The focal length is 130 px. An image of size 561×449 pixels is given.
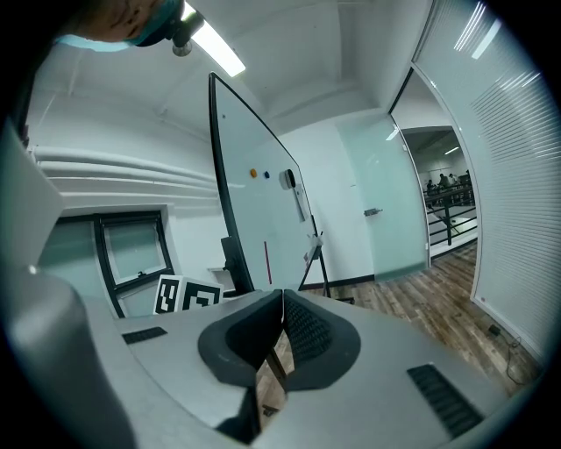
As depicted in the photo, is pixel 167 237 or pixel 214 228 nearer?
pixel 167 237

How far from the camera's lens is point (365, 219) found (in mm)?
1611

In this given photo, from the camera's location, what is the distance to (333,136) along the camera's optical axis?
1634 mm

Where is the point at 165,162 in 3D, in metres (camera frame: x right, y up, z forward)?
(-1.716, 0.907, 1.450)

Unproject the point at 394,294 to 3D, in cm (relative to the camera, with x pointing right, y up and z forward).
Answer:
(136.0, -85.0, 121.8)

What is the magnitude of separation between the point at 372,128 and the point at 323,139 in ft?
2.441

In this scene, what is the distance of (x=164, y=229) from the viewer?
1553mm

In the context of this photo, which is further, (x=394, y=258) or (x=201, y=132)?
(x=201, y=132)

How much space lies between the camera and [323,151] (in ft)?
5.632

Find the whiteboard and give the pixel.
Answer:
[255, 210]

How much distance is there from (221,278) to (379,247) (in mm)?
2549

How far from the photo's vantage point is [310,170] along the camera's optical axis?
1.815 m

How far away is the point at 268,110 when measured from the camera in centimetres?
201.3

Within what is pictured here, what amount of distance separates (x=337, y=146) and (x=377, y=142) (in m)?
0.568

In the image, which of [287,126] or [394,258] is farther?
[287,126]

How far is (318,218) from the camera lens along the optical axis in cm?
184.6

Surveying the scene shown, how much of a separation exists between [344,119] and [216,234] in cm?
283.0

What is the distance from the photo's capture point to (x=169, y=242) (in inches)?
60.27
